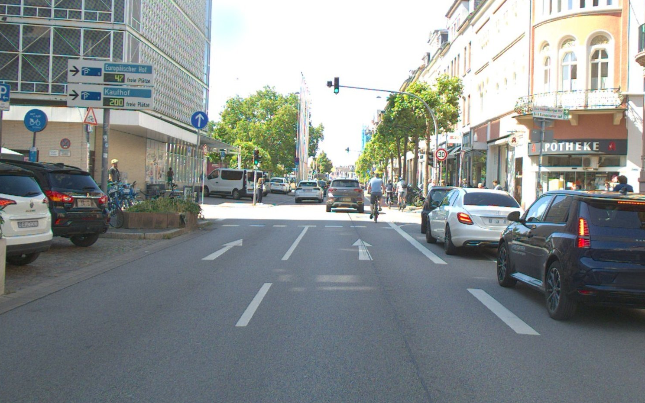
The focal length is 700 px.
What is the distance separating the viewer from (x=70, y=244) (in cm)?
1566

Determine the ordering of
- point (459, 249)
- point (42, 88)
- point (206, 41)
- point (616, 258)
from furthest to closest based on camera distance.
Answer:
1. point (206, 41)
2. point (42, 88)
3. point (459, 249)
4. point (616, 258)

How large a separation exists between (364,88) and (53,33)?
729 inches

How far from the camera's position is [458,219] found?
1474cm

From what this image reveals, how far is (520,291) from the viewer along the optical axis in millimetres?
10184

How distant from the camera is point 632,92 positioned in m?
33.1

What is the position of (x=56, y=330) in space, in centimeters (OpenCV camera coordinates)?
(-269, 124, 728)

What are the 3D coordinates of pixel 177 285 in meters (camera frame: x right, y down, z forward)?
(-2.10, 1.15, 10.31)

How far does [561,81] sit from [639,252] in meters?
30.3

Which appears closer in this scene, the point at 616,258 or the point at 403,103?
the point at 616,258

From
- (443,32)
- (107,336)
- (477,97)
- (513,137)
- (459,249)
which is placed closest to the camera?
(107,336)

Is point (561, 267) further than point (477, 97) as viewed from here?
No

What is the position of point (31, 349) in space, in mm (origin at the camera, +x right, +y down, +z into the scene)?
(-2610, 1267, 6460)

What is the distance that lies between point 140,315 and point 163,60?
44413 mm

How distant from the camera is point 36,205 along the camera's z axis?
1102cm

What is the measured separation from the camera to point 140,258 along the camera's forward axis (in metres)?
13.9

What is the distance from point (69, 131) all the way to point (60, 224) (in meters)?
27.0

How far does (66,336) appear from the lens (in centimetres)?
702

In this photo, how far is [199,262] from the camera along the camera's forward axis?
13127 millimetres

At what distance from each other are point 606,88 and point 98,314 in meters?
31.5

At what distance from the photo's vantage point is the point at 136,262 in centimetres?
1300

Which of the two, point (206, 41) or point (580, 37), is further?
point (206, 41)

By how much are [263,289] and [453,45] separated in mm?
56547
